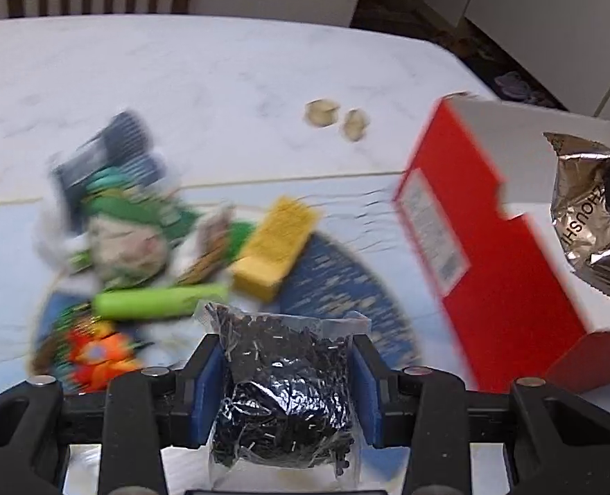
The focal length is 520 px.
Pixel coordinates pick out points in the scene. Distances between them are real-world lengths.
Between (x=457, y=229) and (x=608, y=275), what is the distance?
0.564ft

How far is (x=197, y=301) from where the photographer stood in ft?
1.022

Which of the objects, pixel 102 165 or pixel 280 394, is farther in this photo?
pixel 102 165

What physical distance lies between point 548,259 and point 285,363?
0.193 metres

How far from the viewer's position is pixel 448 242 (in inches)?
14.40

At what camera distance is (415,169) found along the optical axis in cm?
40.3

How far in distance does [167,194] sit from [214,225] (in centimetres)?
7.5

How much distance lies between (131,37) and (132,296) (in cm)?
35.9

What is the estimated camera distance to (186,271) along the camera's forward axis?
310 mm

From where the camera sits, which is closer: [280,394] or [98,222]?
[280,394]

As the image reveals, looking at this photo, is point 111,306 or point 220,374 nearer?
point 220,374

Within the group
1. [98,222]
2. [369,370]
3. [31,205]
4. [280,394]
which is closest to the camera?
[369,370]

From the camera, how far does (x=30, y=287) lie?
0.300 m

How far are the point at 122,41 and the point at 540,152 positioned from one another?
44.5 cm

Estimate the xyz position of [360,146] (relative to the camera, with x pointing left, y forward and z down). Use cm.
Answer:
(-5.2, 48.4, -9.5)

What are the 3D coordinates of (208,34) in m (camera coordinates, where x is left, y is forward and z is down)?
(0.111, 0.560, -0.246)

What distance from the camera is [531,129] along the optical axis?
415 millimetres

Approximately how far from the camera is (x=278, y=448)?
13.8 cm

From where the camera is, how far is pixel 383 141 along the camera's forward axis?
0.501m

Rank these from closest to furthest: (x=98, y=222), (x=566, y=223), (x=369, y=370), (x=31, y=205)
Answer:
(x=369, y=370)
(x=566, y=223)
(x=98, y=222)
(x=31, y=205)

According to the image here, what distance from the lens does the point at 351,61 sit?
59.6 cm

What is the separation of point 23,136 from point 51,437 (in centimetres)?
38.2

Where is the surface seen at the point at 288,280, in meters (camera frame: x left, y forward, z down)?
(0.012, 0.359, 0.022)
